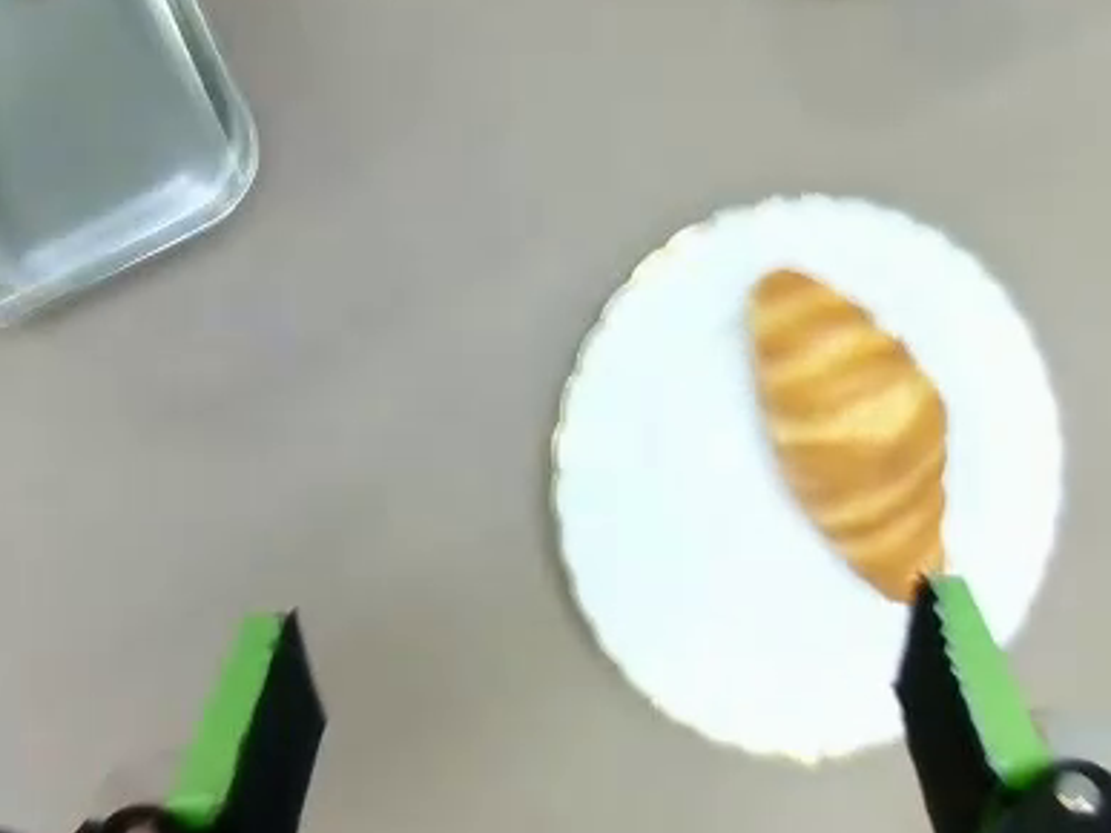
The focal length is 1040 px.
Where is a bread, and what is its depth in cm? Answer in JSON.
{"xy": [848, 426], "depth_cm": 37.1}
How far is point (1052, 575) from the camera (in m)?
0.429
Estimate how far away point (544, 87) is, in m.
0.413
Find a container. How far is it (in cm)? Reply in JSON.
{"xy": [41, 73], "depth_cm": 38.0}
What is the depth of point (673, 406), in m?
0.399
